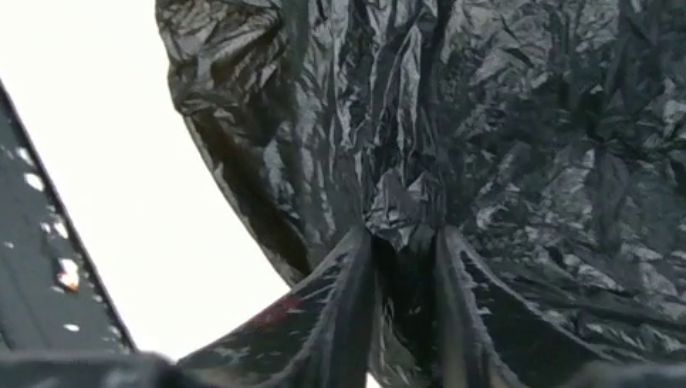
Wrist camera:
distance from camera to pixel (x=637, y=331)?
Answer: 142 millimeters
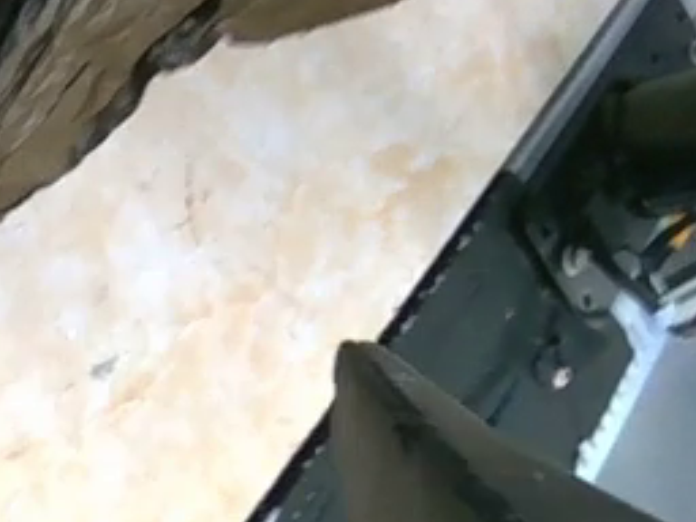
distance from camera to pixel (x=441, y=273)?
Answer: 499 millimeters
